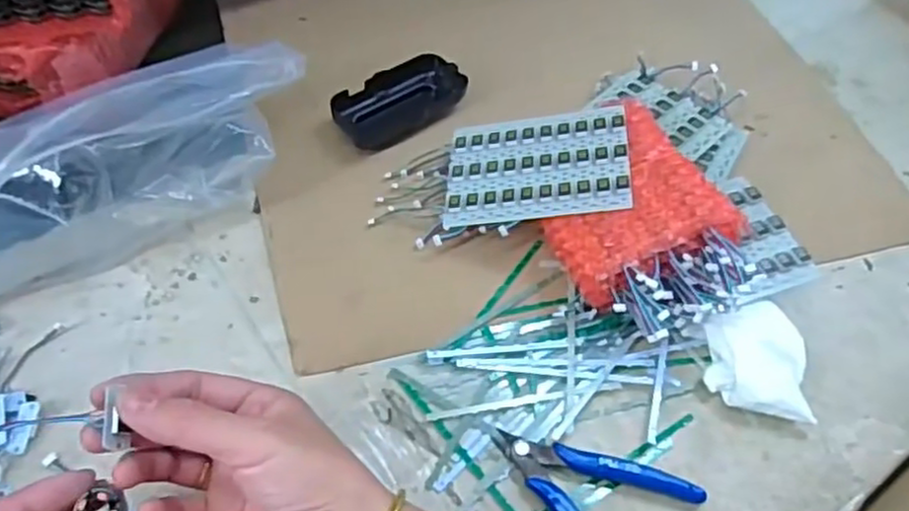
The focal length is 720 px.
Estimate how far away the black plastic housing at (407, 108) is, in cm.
58.2
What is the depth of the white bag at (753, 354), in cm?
46.8
